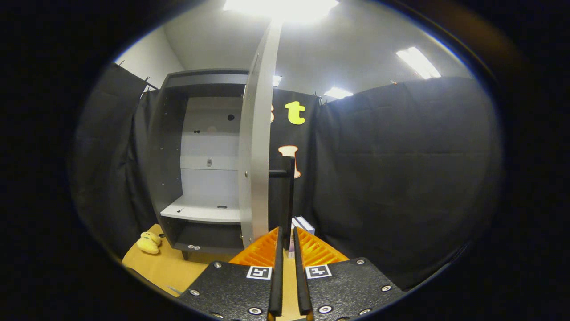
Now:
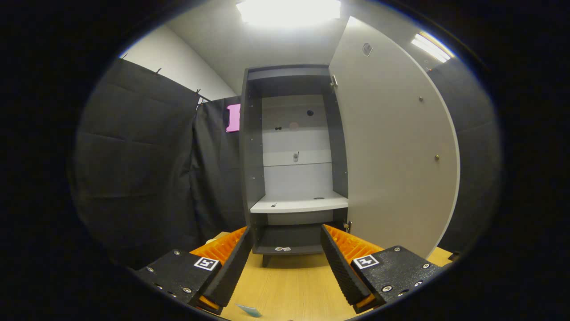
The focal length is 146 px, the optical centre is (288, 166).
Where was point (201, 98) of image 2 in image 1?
[148, 86]
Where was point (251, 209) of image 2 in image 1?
[161, 213]
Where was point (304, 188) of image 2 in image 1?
[215, 192]
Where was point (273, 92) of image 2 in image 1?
[198, 94]
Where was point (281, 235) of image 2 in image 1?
[195, 234]
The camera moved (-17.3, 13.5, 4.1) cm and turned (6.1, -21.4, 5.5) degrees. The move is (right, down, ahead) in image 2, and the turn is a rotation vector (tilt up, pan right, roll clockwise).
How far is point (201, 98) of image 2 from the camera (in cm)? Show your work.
Same point in image 1: (148, 86)
Lens distortion: too large to triangulate
Depth: about 122.3 cm
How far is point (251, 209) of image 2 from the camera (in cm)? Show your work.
Same point in image 1: (161, 213)
Lens distortion: too large to triangulate
Depth: about 45.5 cm
